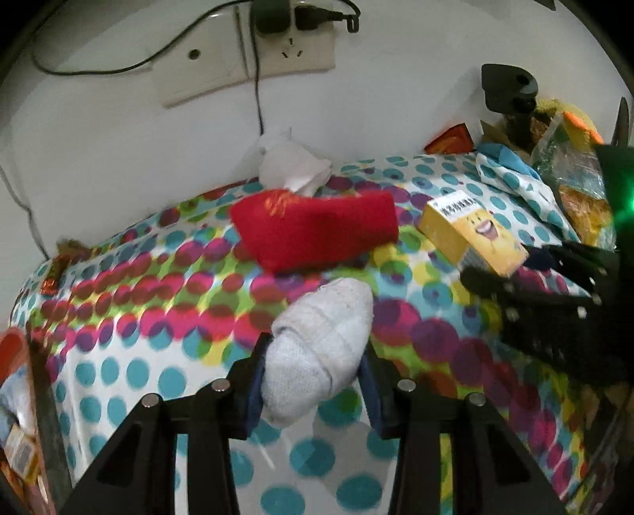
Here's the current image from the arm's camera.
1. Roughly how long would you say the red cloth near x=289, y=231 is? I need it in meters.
Around 0.107 m
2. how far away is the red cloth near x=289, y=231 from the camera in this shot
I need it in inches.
Around 5.9 in
